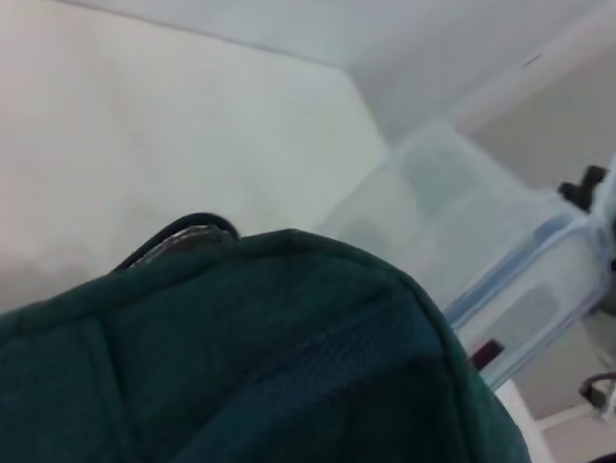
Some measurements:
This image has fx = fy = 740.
### For the spot at pixel <104, 22> and the spot at pixel <423, 121>, whose distance to the camera is larger?
spot at pixel <423, 121>

### What distance separates the spot at pixel <143, 79> from the camera? Measure in metres. No need to be exact. Digits only.
0.6

### The spot at pixel <410, 99> closer than the spot at pixel <583, 123>? Answer yes or no.
Yes

### How far is the spot at pixel <560, 67> from me, looking through this camera? Measure in metres. No need to be exact. Digits only.
1.4

### how far the spot at pixel <423, 121> from the spot at pixel <560, 67>
Measure in metres. No need to be exact. Digits only.
0.3

### From the spot at pixel <104, 22>, how far is the spot at pixel <583, 123>? Measure in metres. No need to be exact. Digits only.
1.2

